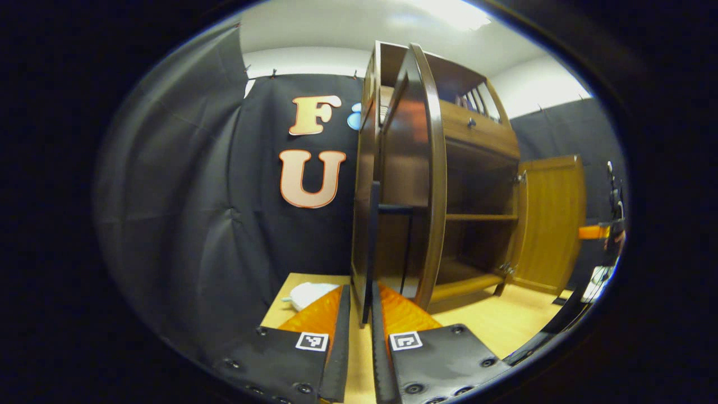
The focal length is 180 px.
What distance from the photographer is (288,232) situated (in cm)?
86.2

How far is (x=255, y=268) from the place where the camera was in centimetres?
79.3

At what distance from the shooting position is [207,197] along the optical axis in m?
0.559

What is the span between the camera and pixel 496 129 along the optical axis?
1.432 feet

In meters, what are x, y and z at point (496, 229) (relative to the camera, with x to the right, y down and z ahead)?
(0.564, 0.113, 0.567)

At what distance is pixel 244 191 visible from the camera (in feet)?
2.532

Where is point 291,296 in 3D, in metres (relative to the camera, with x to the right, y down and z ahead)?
(-0.194, 0.307, 0.443)

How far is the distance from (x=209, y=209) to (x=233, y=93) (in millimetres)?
709

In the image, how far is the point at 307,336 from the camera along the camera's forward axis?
0.061 metres

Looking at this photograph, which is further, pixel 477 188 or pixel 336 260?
pixel 336 260

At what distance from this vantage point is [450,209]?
781 millimetres

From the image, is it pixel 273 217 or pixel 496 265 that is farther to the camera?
pixel 273 217

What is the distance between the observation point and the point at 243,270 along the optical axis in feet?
2.329

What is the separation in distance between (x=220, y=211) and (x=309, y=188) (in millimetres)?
455

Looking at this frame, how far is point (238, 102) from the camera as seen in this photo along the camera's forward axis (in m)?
0.686

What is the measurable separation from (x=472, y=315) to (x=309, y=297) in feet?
1.741

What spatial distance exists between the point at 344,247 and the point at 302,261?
24.6 centimetres

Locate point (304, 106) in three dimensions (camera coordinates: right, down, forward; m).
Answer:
(-0.291, -0.616, 0.823)

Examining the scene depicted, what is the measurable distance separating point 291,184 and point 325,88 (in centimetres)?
68.2

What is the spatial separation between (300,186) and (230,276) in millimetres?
619

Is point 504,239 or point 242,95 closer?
point 504,239
